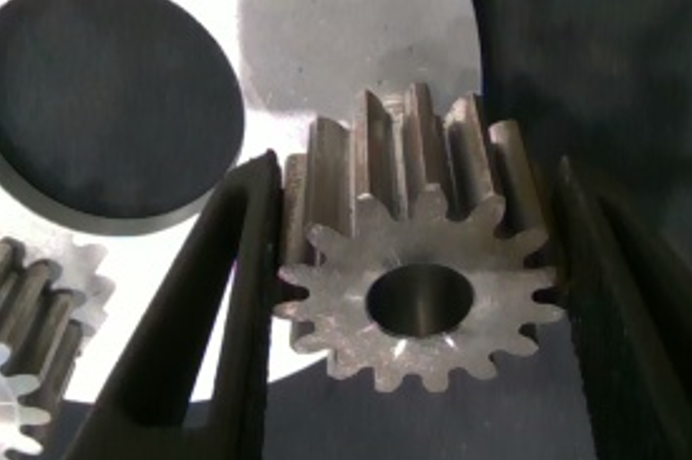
The estimated width of the smaller gear at (416, 232) is 3.5 centimeters.
The smaller gear at (416, 232) sits 10.6 centimeters from the camera.
